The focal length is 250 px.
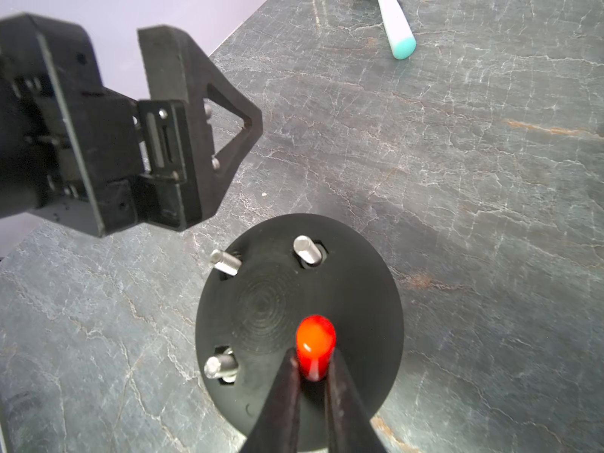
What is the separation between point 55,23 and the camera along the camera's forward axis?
7.5cm

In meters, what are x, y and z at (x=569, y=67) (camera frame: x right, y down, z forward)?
(0.251, -0.139, 0.226)

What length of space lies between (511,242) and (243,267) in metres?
0.200

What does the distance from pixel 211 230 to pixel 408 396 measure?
219mm

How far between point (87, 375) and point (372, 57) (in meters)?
0.430

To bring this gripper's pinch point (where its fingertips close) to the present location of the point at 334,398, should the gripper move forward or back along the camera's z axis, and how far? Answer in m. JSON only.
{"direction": "back", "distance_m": 0.026}

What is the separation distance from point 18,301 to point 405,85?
49.5 cm

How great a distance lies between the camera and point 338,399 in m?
0.069

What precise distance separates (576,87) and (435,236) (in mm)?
185

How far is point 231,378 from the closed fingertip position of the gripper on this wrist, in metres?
0.038

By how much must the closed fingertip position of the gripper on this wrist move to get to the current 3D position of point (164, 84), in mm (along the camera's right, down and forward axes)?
(-56, -99, 0)

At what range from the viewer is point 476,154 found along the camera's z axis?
0.221 m

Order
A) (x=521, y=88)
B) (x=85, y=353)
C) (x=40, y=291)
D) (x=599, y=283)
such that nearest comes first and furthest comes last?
(x=599, y=283) < (x=521, y=88) < (x=85, y=353) < (x=40, y=291)

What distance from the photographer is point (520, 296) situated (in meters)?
0.177

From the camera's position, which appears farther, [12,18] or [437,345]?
[437,345]

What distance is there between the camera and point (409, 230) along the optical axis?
0.701ft

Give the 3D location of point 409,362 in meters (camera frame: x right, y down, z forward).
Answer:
(0.078, 0.090, 0.182)

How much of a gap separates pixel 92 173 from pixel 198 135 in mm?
37

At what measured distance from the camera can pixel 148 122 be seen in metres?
0.098

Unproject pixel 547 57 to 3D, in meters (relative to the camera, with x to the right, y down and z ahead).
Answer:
(0.239, -0.154, 0.235)

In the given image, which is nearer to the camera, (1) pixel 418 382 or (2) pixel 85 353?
(1) pixel 418 382

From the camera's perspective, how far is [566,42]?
0.235 meters

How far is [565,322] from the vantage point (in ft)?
0.542

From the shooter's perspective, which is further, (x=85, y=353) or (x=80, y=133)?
(x=85, y=353)

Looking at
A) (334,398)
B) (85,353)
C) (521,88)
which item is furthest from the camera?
(85,353)

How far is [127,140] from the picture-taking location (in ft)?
0.313

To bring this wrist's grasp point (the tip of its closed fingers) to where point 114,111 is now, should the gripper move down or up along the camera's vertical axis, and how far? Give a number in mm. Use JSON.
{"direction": "up", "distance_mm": 86}
